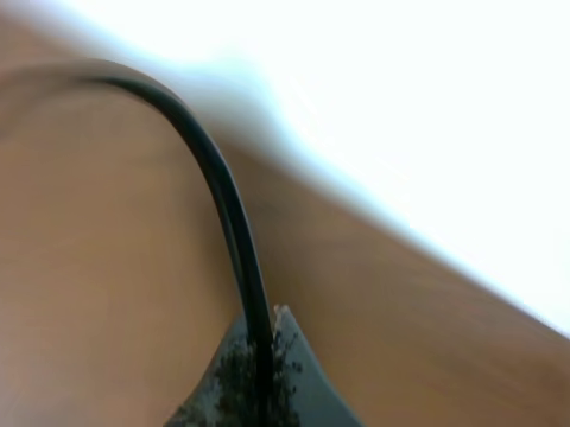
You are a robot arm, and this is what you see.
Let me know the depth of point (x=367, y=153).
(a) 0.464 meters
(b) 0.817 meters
a
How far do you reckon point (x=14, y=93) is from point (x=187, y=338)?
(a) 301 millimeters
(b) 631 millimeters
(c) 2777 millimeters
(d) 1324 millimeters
a
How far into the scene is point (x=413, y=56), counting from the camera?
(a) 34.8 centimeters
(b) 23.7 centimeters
a
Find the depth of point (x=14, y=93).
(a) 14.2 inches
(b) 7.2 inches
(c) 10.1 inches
a
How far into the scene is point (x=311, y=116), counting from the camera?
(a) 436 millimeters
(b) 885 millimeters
a
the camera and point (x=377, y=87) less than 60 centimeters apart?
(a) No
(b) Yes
b
